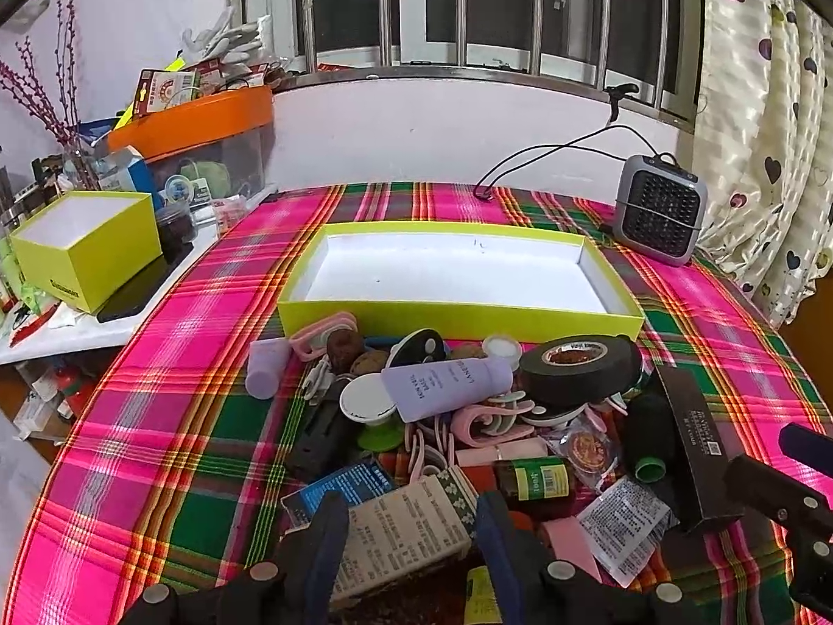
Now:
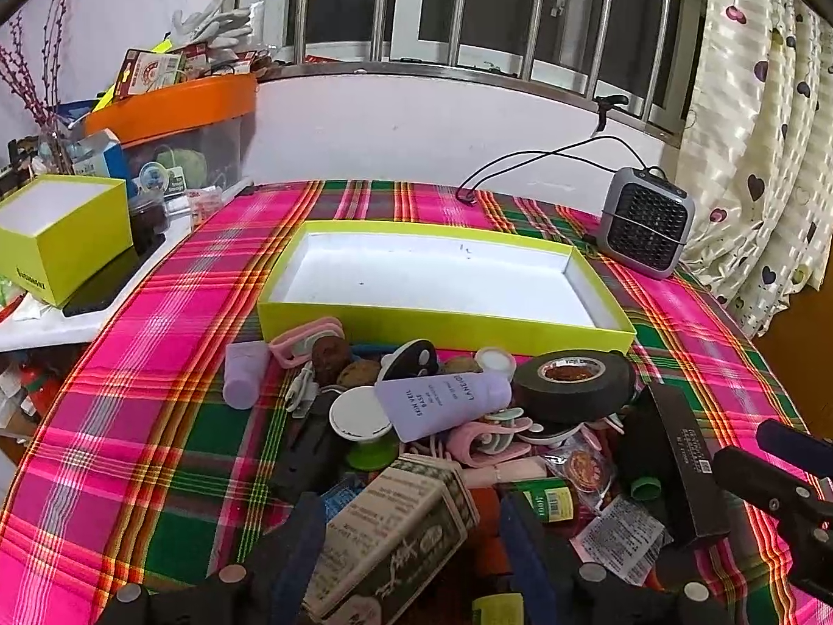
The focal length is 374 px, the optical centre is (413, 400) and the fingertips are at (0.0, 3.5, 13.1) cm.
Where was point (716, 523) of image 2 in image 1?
[726, 507]
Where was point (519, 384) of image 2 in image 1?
[523, 369]
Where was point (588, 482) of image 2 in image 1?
[590, 462]
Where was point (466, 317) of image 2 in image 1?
[474, 308]
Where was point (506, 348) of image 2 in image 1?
[514, 336]
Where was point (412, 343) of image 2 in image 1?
[417, 333]
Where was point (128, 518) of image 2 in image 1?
[157, 499]
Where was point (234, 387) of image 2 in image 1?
[255, 379]
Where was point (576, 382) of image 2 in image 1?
[578, 364]
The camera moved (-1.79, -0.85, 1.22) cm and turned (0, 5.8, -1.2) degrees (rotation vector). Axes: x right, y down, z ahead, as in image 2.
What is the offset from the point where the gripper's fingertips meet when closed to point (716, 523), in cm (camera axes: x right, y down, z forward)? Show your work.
Same point in image 1: (726, 507)
Lens distortion: too large to triangulate
Estimated depth ≈ 15.5 cm
Right of the camera ≈ 17.6 cm
Down from the camera ≈ 7.1 cm
From the fingertips = (right, down, depth) − fingertips = (17.6, 7.1, 15.5) − (0.0, 3.5, 13.1) = (17.6, 3.6, 2.4) cm
Between the fingers? no
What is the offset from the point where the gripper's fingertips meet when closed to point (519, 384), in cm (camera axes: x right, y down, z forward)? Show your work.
Same point in image 1: (523, 369)
Lens distortion: small
With the camera's turn undone = (523, 369) rotated by (0, -5.8, 1.2) degrees = (484, 372)
Parallax in x = 484 − 519 = -35 px
Pixels from centre = 484 − 413 = 71 px
Depth = (focal length × move right − pixels from centre × move ahead) ÷ parallax = (374 × (-1.79) − 71 × 1.22) ÷ (-35) = (-669.46 − 86.62) ÷ (-35) = -756.08 ÷ (-35) = 21.6 cm
Right of the camera ≈ 6.3 cm
Down from the camera ≈ -1.0 cm
From the fingertips = (right, down, depth) − fingertips = (6.3, -1.0, 21.6) − (0.0, 3.5, 13.1) = (6.3, -4.5, 8.5) cm
Between the fingers? no
